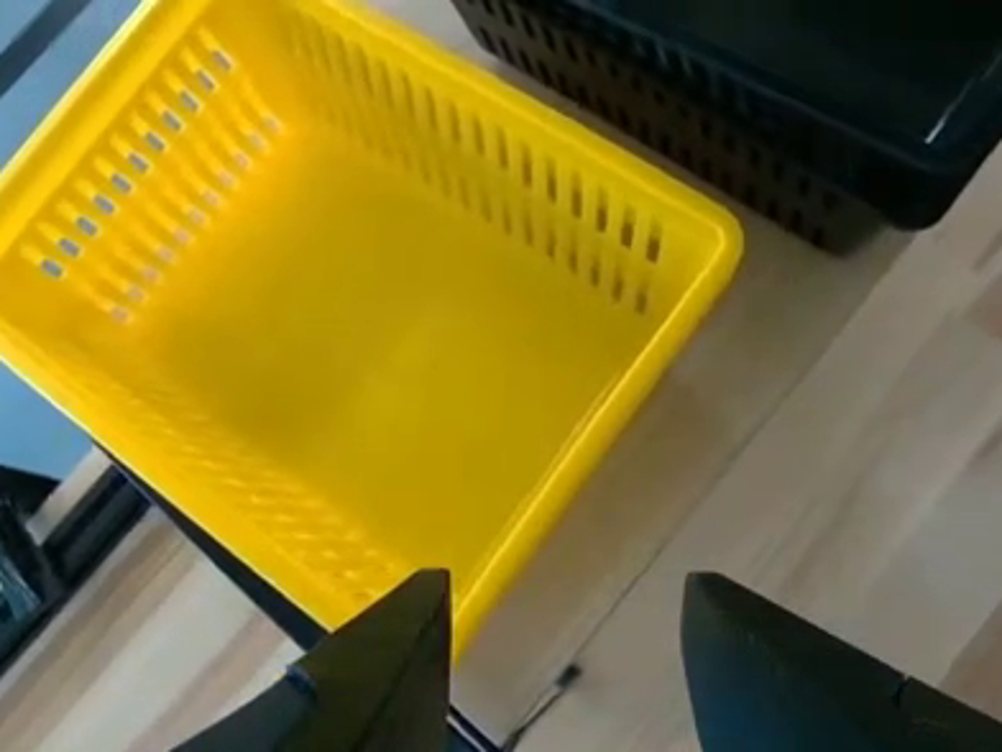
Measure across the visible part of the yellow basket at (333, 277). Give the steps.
Real size ≈ 11.7 cm
Edge pixels: (167, 495), (476, 66)
Apparent size = √((476 − 167)² + (495 − 66)²) = 529 px
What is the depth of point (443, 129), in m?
0.207
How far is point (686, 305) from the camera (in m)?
0.169
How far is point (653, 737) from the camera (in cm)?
34.9
